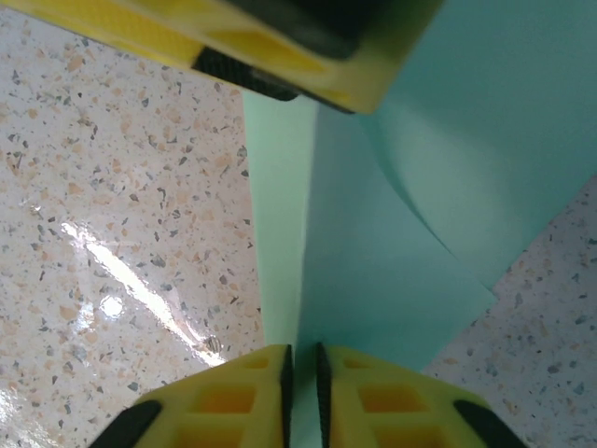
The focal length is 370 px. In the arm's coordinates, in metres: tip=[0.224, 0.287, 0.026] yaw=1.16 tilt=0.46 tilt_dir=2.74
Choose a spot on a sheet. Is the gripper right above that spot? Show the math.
Sheet: pixel (373, 252)
Spot straight below the gripper: (305, 345)
Gap right in the image ≈ 0.019 m
Gap up in the image ≈ 0.028 m
Image right, in the arm's axes = (cos(yaw), sin(yaw)) = (cos(1.16), sin(1.16)) = (0.399, 0.917)
Image up, in the arm's axes = (-sin(yaw), cos(yaw)) = (-0.917, 0.399)
Move = gap right * image right + gap up * image up = 0.019 * (0.399, 0.917) + 0.028 * (-0.917, 0.399) = (-0.018, 0.029) m
New position = tip + move = (0.224, 0.287) + (-0.018, 0.029) = (0.206, 0.316) m
Distance to move = sqrt((-0.018)^2 + 0.029^2) = 0.034 m
Lined up (within 0.02 m)? 0.034 >= 0.02, so no
